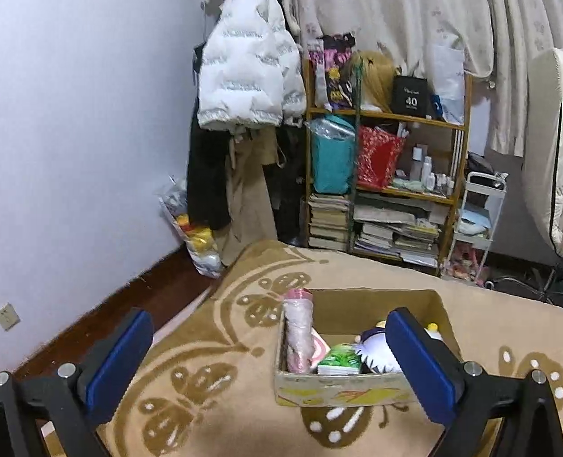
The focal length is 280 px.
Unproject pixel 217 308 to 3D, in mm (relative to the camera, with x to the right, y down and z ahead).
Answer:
(-130, 165, 541)

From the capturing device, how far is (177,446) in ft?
0.87

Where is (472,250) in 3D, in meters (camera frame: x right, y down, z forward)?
(1.025, 0.113, 1.218)

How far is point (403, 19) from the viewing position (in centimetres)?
88.1

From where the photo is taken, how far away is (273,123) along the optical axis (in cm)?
90.1

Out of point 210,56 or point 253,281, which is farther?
point 210,56

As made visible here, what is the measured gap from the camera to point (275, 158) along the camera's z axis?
1.23 metres

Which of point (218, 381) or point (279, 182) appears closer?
point (218, 381)

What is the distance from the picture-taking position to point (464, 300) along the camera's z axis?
51.8 centimetres

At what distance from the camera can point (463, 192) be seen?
38.53 inches

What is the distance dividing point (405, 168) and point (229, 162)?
806mm

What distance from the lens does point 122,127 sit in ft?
3.10

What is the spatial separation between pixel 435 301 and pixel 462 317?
18.5cm

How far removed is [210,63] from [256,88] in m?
0.19

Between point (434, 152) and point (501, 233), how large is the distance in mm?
636

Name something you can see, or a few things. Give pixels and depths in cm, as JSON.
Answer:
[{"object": "green packet", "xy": [339, 359], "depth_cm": 31.5}]

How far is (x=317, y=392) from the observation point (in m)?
0.30

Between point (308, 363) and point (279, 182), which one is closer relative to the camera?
point (308, 363)
